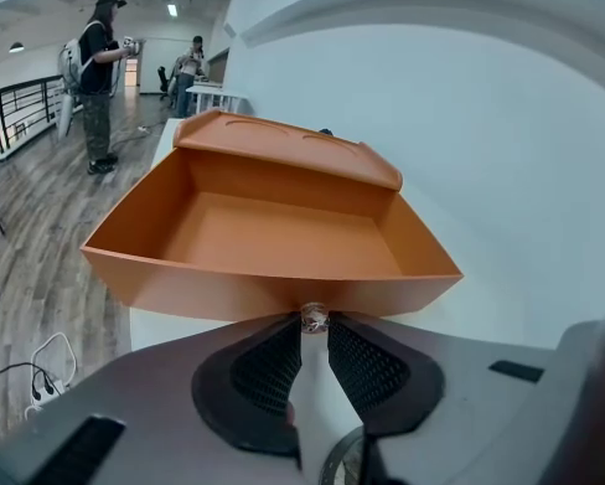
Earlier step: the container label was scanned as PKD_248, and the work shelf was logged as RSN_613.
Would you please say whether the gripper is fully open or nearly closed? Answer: Nearly closed, around a knob
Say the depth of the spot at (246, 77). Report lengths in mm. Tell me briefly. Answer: Estimated at 1723mm.
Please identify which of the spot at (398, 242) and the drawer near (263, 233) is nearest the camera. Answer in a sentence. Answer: The drawer near (263, 233) is in front.
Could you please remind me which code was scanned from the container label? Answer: The code scanned from the container label was PKD_248.
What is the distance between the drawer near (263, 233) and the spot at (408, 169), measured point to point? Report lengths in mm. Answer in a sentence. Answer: The distance is about 670mm.
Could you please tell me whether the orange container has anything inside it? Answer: The orange container looks empty.
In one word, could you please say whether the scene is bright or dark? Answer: Bright
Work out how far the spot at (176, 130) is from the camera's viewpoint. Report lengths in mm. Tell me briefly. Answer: Roughly 145mm.
